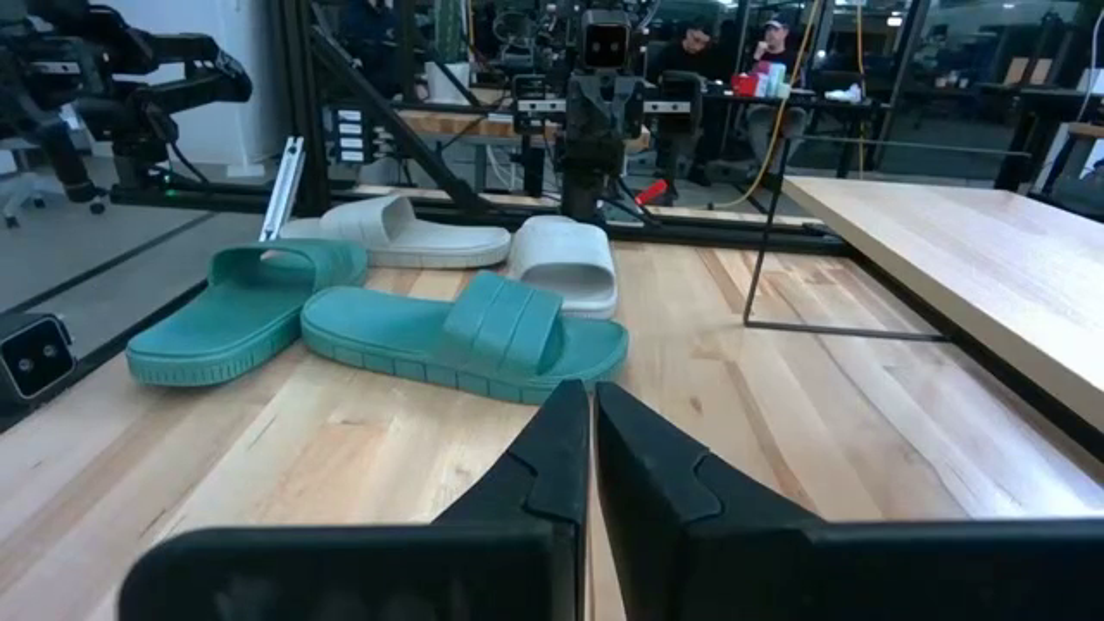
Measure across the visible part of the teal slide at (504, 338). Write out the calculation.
True size ≈ 25.7 cm
Edges: (317, 296), (621, 364)
Size in the image = √((621 − 317)² + (364 − 296)²) = 312 px
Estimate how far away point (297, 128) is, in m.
0.699
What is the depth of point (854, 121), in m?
4.275
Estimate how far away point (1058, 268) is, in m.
0.296
